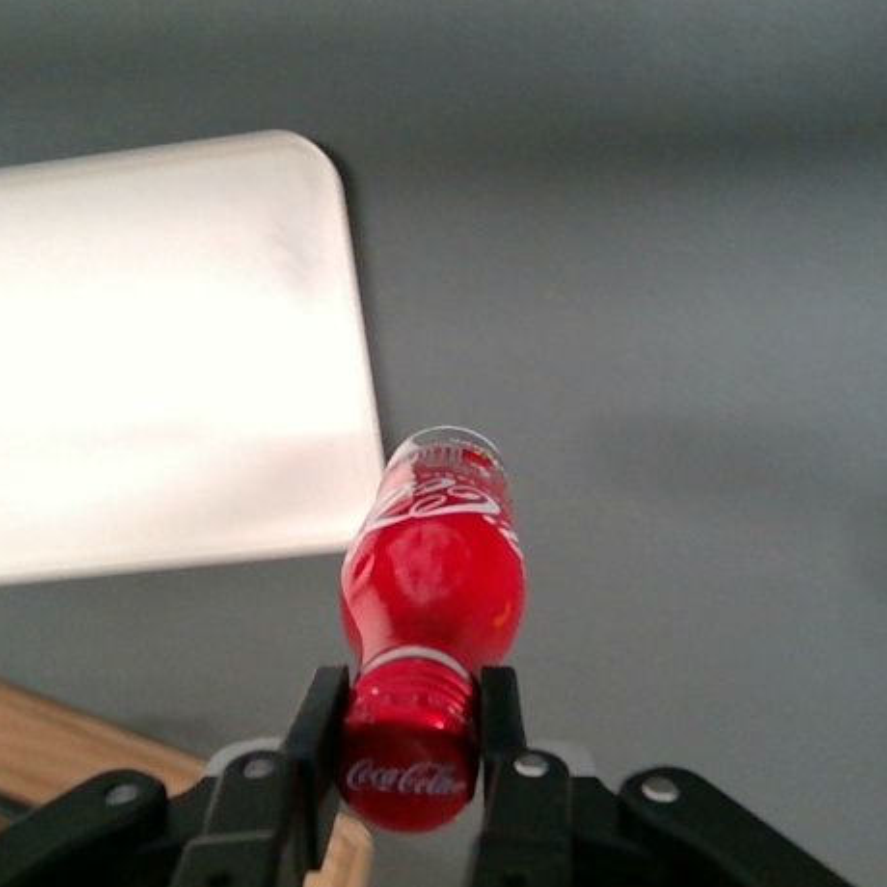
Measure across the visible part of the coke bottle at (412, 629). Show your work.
Physical span ≈ 4.2 cm
Edge pixels: (345, 629), (517, 631)
Apparent span = √((517 - 345)² + (631 - 629)²) = 172 px
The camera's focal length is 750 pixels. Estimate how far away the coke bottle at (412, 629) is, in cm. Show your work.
Distance = focal length · physical span / apparent span = 750 · 4.2 / 172 = 18.3 cm
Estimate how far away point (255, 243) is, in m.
0.467
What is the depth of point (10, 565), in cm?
53.0
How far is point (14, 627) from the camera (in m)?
0.544
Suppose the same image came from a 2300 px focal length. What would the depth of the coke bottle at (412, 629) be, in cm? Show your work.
Distance = focal length · physical span / apparent span = 2300 · 4.2 / 172 = 56.2 cm
